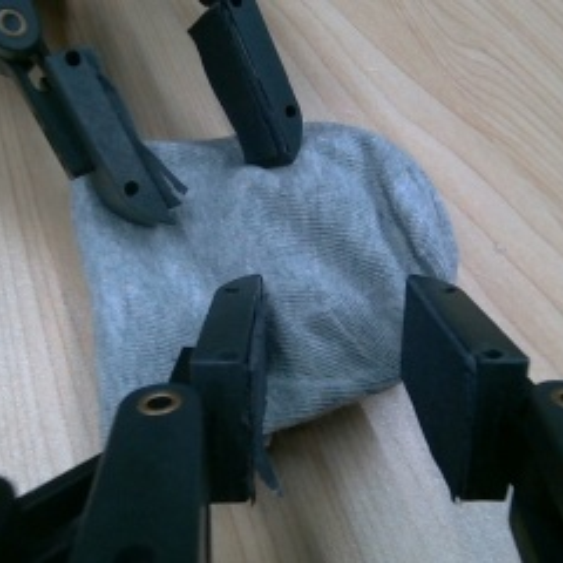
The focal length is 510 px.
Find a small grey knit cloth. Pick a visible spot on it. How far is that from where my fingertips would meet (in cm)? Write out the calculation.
Where the fingertips would meet: at (332, 311), depth ≈ 11.2 cm
Small grey knit cloth: at (329, 224), depth ≈ 11.5 cm
Forward = object depth - fingertip depth = 11.5 - 11.2 = 0.3 cm
Right of the fingertips ≈ 0.0 cm
Down from the fingertips ≈ -1.9 cm
Straight-line distance = √(forward² + right² + down²) = √(0.3² + 0.0² + (-1.9)²) = 1.9 cm
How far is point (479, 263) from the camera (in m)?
0.147
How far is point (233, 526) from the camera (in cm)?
10.5
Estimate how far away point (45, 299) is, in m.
0.123
